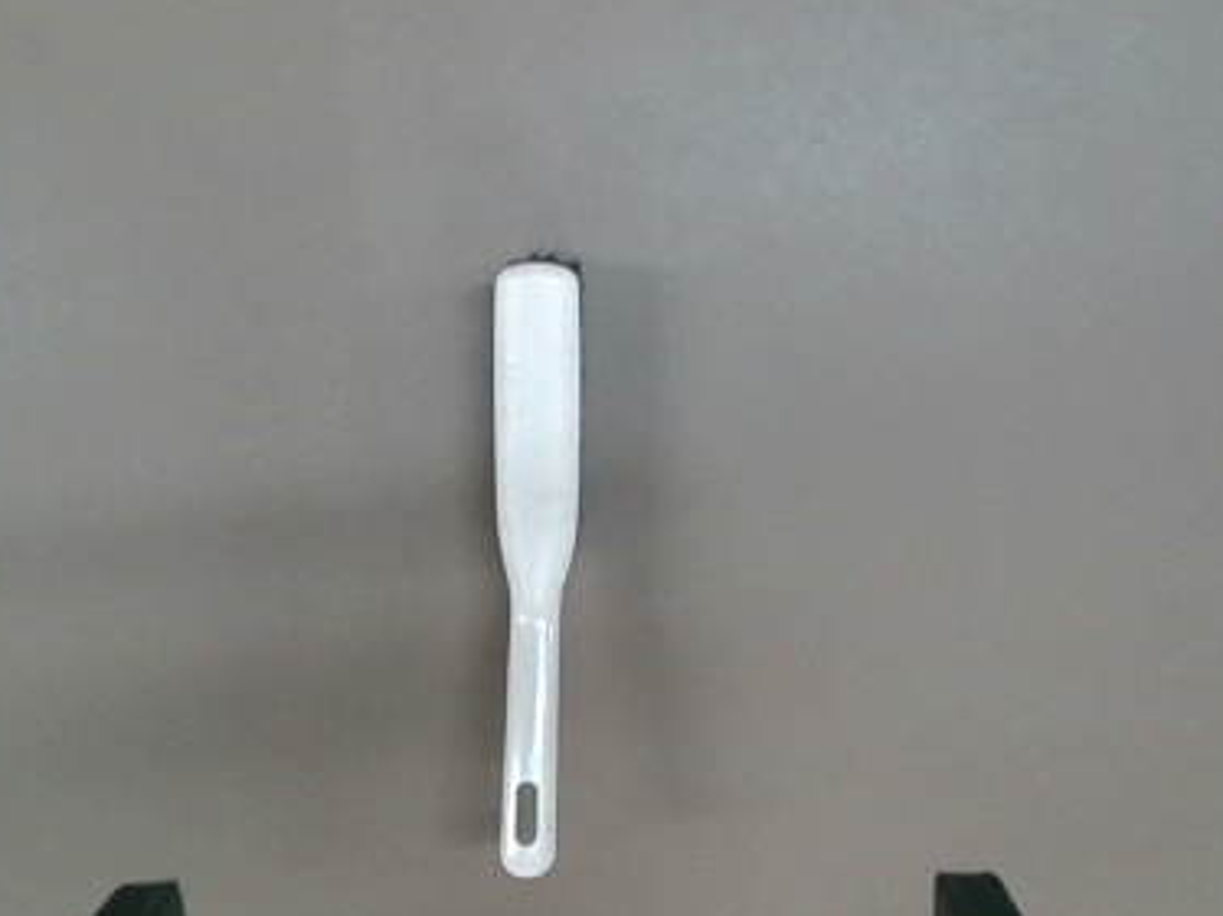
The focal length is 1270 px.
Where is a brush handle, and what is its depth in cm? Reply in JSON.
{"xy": [531, 636], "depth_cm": 58.1}
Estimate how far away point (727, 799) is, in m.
0.643
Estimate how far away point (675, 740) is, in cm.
63.8
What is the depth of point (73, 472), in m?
0.622
